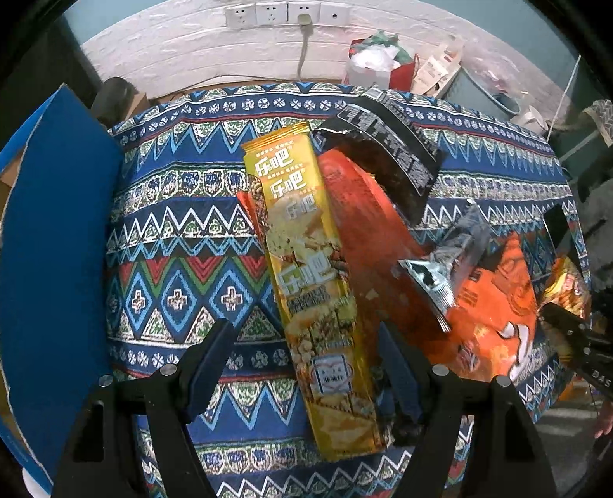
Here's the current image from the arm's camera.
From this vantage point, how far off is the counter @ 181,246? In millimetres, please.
around 145 millimetres
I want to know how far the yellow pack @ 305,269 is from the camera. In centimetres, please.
around 11.7 centimetres
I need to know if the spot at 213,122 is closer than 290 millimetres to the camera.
yes
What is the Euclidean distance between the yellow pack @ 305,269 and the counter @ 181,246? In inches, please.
around 3.5 inches
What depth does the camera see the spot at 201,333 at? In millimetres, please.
around 134 millimetres
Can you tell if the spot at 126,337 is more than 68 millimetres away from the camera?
yes
